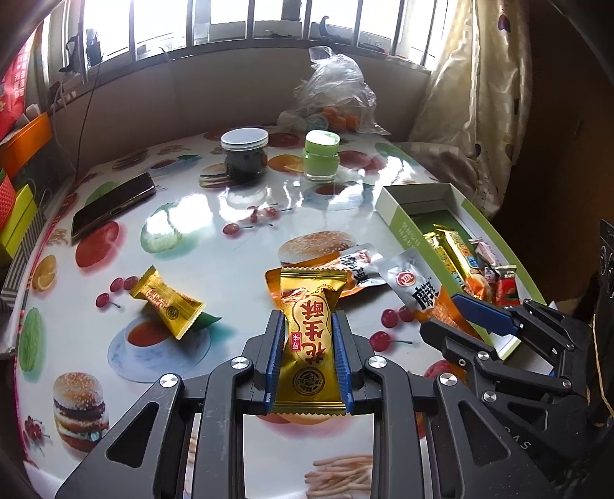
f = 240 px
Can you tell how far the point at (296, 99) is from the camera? The camera is separated from the point at (296, 99) by 0.428 meters.
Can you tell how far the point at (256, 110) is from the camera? The camera is separated from the point at (256, 110) by 0.483 meters.
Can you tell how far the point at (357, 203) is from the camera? The camera is separated from the point at (357, 203) by 0.309 meters.
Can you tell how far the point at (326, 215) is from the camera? The camera is separated from the point at (326, 215) by 0.286 meters.
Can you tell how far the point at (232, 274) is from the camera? The camera is separated from the point at (232, 274) by 0.221 meters.
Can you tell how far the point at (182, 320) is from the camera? The camera is separated from the point at (182, 320) by 0.172 meters.
